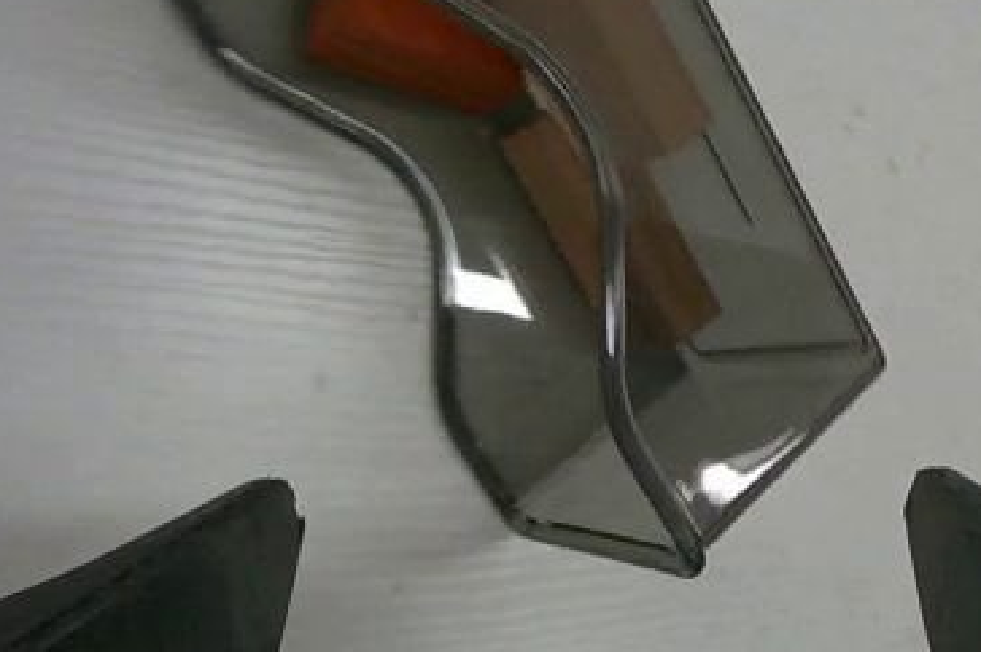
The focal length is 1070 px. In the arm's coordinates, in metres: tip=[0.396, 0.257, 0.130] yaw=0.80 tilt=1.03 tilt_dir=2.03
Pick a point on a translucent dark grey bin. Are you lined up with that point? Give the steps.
Translucent dark grey bin: pixel (564, 418)
Going straight down, the gripper lands at: (389, 470)
Error right in the picture ≈ 0.043 m
Error up in the picture ≈ 0.012 m
Picture right, in the arm's axes = (cos(yaw), sin(yaw)) = (cos(0.80), sin(0.80)) = (0.697, 0.717)
Picture up, in the arm's axes = (-sin(yaw), cos(yaw)) = (-0.717, 0.697)
Move = error right × picture right + error up × picture up = 0.043 × (0.697, 0.717) + 0.012 × (-0.717, 0.697) = (0.021, 0.039) m
Goal = tip + move = (0.396, 0.257) + (0.021, 0.039) = (0.417, 0.296) m
Length of the move = √(0.021² + 0.039²) = 0.044 m
Lined up (within 0.02 m)? 0.044 ≥ 0.02, so no
